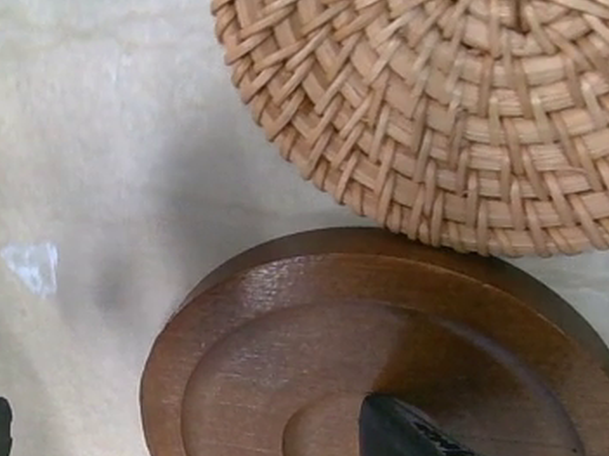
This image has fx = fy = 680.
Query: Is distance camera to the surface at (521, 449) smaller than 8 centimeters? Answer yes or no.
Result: No
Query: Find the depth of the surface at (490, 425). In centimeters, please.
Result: It's 13.7 centimeters away.
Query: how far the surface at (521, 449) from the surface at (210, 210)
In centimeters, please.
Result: 8.0 centimeters
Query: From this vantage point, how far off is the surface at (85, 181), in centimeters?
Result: It's roughly 14.6 centimeters from the lens.
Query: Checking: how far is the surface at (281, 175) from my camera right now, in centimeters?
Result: I'd estimate 13.6 centimeters.
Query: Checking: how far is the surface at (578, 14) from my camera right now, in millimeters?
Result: Roughly 111 millimeters from the viewpoint.
